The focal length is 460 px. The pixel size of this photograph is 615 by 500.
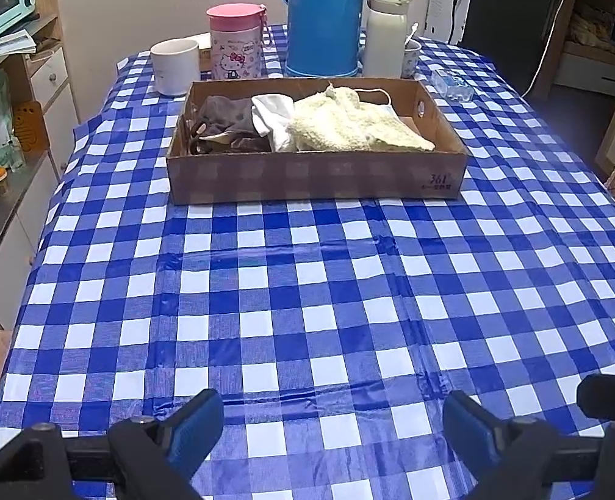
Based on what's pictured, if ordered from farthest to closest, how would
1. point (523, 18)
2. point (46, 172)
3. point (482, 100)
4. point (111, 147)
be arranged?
point (46, 172), point (523, 18), point (482, 100), point (111, 147)

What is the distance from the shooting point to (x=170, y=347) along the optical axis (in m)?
0.371

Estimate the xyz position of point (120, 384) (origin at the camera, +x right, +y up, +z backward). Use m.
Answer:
(-0.156, -0.108, -0.342)

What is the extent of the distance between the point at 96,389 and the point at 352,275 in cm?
25.8

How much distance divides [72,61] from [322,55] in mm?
1086

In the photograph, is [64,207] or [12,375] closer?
[12,375]

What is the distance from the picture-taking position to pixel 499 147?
2.109 feet

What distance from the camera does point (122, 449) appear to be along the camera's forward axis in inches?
3.17

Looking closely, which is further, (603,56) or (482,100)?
(603,56)

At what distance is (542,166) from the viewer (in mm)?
616

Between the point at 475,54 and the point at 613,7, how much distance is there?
3203mm

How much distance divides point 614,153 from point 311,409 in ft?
7.951

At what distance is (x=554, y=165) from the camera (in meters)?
0.622

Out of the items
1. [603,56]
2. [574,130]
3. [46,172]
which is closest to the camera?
[46,172]

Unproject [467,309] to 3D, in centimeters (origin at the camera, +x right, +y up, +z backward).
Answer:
(15.2, -5.5, -41.2)

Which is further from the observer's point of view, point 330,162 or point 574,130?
point 574,130

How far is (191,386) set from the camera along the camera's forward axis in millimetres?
345

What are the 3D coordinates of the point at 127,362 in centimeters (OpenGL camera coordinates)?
(-15.4, -9.3, -35.8)

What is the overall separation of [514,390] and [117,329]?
35.5cm

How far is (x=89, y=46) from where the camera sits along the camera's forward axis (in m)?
1.302

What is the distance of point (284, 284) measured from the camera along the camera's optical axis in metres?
0.429

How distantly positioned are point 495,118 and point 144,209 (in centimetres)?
58.5

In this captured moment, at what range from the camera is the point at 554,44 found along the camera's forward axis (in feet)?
8.327
